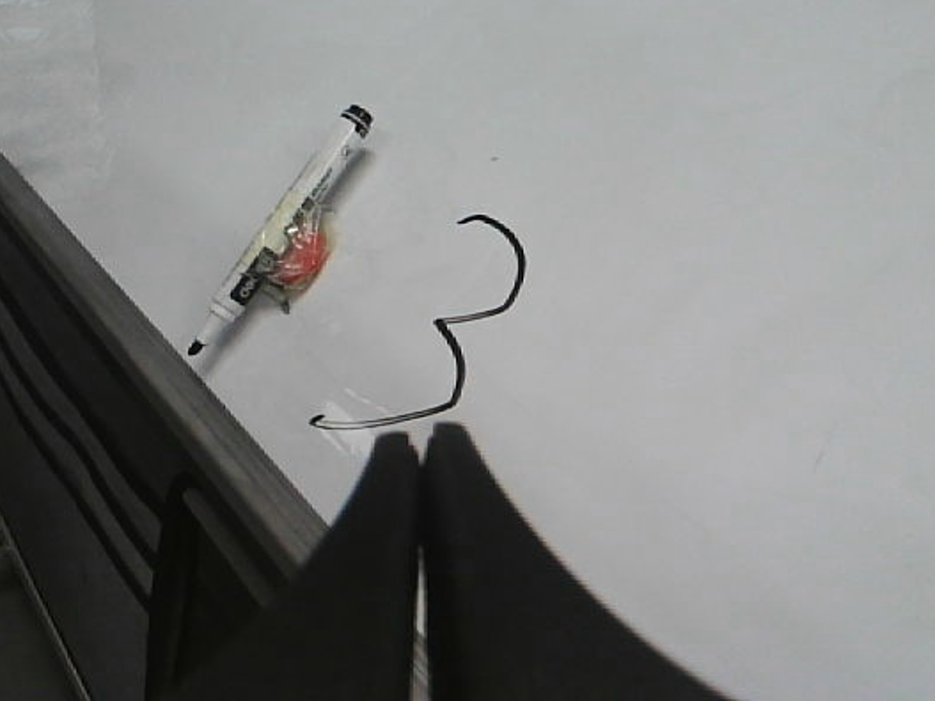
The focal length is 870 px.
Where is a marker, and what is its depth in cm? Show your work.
Pixel: (325, 167)
Endpoints: (191, 356), (365, 110)
Size in the image = sqrt((365 - 191)^2 + (356 - 110)^2) = 301 px
Actual size ≈ 14.1 cm
Depth = focal length * actual size / size in the image = 870 * 14.1 / 301 = 40.8 cm
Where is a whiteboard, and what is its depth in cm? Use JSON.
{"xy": [692, 66], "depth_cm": 37.0}
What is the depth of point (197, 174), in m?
0.489
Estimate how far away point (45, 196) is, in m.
0.546
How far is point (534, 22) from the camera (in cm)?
42.6
